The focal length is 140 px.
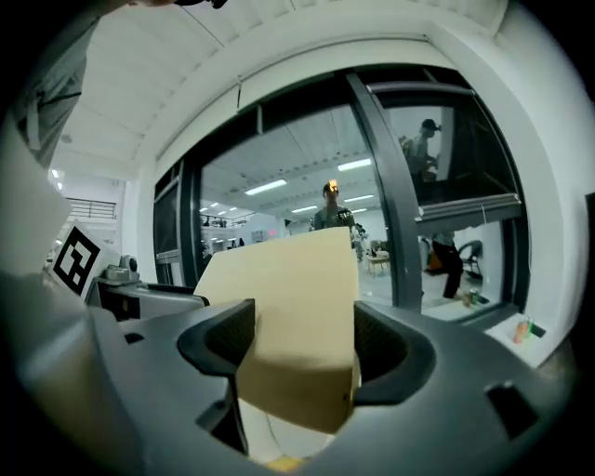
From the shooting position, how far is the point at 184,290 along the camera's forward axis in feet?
0.579

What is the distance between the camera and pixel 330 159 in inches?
117.22

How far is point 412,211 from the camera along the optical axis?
499mm

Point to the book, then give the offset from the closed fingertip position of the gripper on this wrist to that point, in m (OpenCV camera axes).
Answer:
[293, 317], offset (0.001, 0.000, -0.024)

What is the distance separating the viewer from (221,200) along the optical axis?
3.942 metres

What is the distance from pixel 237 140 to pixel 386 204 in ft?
4.576

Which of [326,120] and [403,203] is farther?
[326,120]

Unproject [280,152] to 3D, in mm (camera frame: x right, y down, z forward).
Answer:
(-444, -1625, 2533)

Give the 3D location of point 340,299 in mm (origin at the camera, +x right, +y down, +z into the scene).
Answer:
(24, 41, 82)

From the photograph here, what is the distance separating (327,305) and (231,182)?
13.138 feet

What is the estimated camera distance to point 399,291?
583 millimetres

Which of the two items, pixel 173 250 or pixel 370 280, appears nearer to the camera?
pixel 173 250

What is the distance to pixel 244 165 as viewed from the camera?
8.847ft

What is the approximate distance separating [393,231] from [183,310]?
0.751 m

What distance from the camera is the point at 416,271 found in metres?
0.480

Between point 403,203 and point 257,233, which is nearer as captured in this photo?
point 403,203

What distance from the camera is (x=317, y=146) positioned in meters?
2.467

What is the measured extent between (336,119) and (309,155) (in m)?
1.048
